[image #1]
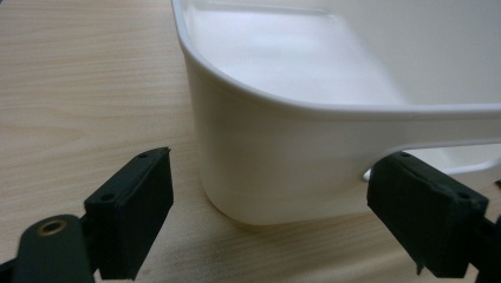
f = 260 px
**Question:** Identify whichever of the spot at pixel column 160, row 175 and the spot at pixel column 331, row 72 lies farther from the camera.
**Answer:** the spot at pixel column 331, row 72

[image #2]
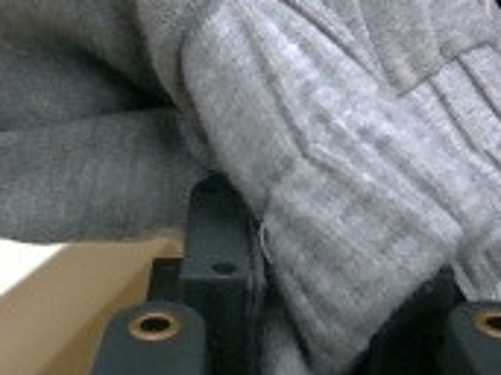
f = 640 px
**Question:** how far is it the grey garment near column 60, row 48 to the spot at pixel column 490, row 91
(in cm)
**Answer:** 8.8cm

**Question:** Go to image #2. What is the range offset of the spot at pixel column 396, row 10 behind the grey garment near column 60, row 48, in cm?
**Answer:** 4.7cm

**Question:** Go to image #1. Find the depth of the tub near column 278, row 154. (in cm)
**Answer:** 7.6cm

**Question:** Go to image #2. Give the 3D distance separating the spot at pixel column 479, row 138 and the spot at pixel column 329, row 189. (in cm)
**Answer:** 5.7cm

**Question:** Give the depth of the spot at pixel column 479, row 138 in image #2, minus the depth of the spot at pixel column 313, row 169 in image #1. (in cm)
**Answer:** 4.3cm

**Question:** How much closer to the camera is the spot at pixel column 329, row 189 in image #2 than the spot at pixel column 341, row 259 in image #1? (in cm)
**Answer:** 4.9cm

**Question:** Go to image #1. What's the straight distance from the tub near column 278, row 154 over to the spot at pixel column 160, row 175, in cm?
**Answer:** 4.0cm

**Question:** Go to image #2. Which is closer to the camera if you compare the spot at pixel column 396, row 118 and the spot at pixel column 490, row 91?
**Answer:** the spot at pixel column 396, row 118

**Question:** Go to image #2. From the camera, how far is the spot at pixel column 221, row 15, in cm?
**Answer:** 9.1cm

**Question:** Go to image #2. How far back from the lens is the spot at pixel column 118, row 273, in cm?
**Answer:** 32.1cm

